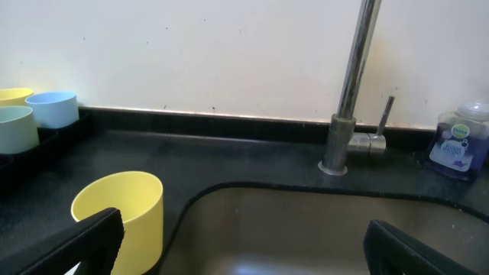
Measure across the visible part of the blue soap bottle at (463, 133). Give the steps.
True size ≈ 12.5 cm
Endpoints: (450, 175), (473, 103)
Size in pixels = √((473 - 450)² + (175 - 103)²) = 76 px
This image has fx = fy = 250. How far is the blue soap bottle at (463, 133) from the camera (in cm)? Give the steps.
Distance from the camera = focal length × true size / size in pixels = 250 × 12.5 / 76 = 41.1 cm
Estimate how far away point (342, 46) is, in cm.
43.9
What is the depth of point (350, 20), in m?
0.420
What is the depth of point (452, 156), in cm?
43.1
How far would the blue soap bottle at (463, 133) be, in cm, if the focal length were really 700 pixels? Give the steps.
Distance from the camera = focal length × true size / size in pixels = 700 × 12.5 / 76 = 115.1 cm
